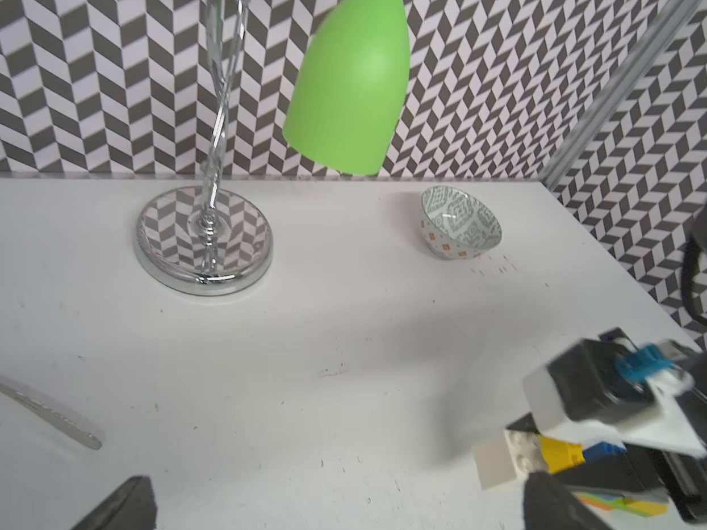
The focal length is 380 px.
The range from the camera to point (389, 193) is 60.4 centimetres.
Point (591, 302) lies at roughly 60.1 centimetres from the camera.
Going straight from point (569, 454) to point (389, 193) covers 41.1 centimetres.
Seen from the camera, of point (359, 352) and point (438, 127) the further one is point (438, 127).
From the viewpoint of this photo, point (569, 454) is 26.7 centimetres away.
